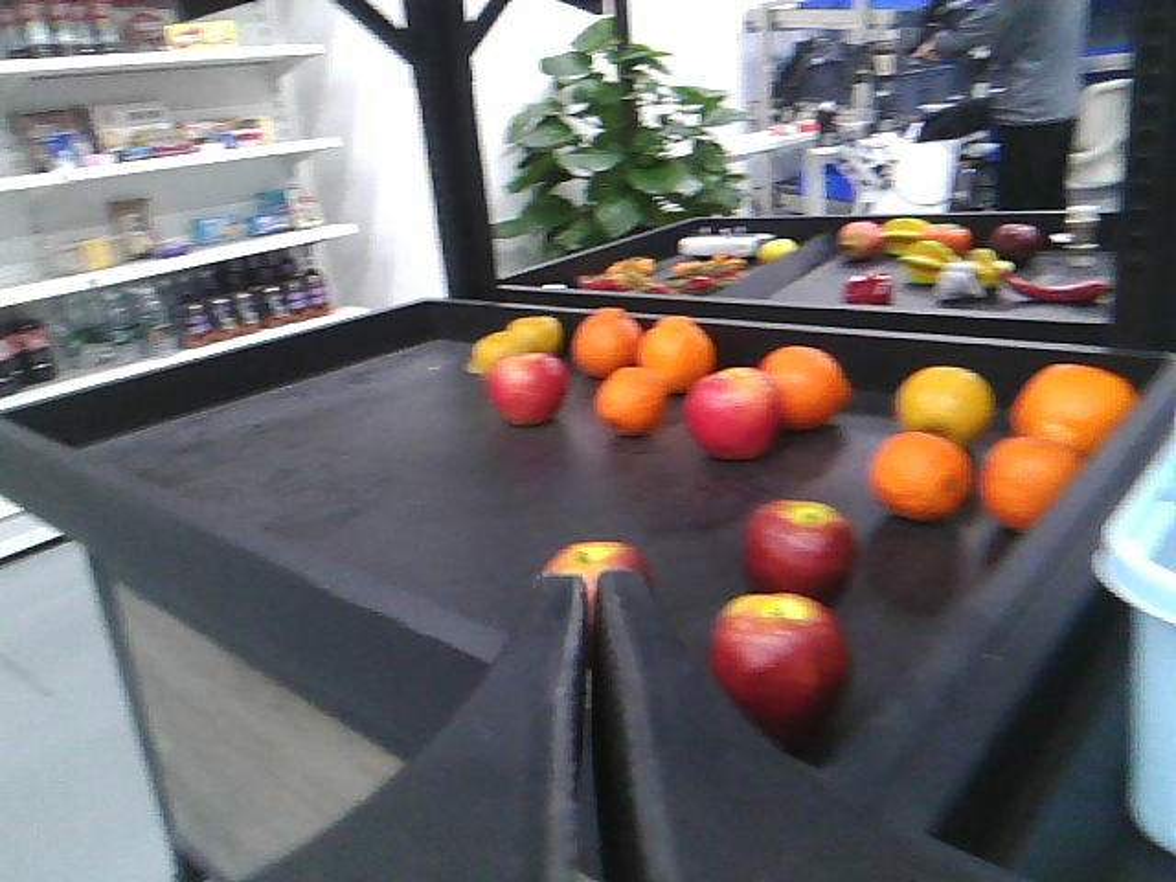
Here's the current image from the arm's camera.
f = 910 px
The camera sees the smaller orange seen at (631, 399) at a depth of 99.2 cm.
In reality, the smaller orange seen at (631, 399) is 8.0 cm wide.
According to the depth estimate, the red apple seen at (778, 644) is 48.3 cm from the camera.
